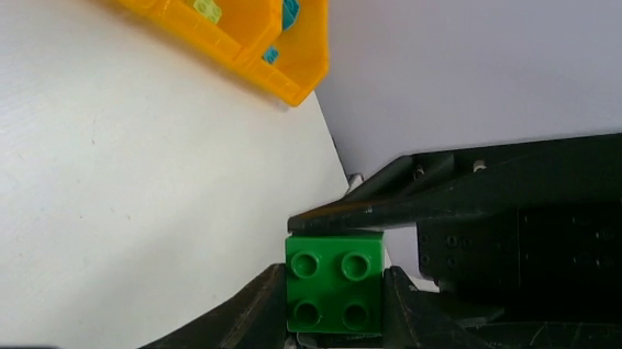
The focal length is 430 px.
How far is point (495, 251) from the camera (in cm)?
18.0
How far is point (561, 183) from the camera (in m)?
0.141
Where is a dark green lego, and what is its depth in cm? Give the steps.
Position in the image: (335, 272)
Opposite edges: (334, 236), (334, 333)
Apparent span = 333 - 236 = 97 px
Real span ≈ 3.1 cm
Depth = focal length × real span / apparent span = 430 × 3.1 / 97 = 13.7 cm
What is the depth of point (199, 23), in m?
0.403
